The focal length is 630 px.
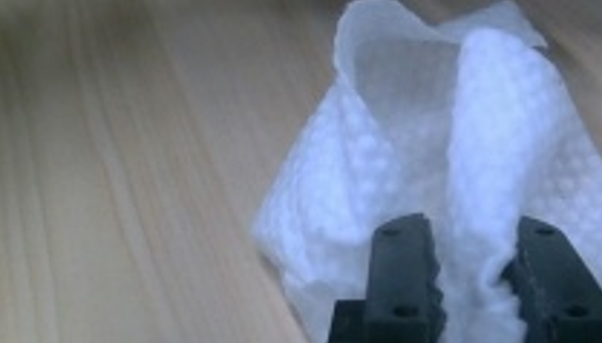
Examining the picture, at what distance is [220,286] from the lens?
13.7 centimetres

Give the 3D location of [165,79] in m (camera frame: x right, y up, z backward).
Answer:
(-0.037, 0.025, -0.187)

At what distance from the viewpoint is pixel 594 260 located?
0.09 m

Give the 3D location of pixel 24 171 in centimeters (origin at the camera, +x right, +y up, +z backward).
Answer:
(-7.5, -0.1, -18.8)

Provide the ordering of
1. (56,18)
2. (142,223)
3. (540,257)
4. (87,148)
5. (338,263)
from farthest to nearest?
(56,18) → (87,148) → (142,223) → (338,263) → (540,257)

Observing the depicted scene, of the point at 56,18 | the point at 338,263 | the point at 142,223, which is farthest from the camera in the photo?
the point at 56,18

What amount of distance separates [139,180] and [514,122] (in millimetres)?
103

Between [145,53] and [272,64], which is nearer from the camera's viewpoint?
[272,64]

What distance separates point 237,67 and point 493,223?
107 millimetres

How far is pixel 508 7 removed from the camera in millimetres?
147

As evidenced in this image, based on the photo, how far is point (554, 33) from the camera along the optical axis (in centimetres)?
14.1

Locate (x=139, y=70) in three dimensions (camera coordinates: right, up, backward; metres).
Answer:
(-0.045, 0.029, -0.195)

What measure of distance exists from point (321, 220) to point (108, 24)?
0.462 feet

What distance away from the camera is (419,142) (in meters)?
0.11

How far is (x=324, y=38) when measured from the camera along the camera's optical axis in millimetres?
171

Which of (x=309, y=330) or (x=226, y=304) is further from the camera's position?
(x=226, y=304)

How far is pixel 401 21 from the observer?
128 millimetres

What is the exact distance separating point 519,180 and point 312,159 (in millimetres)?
37

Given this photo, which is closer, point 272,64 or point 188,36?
point 272,64

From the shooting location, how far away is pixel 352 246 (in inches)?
3.90

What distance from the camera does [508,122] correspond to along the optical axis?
9.5cm

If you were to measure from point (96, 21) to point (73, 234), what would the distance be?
0.08 metres
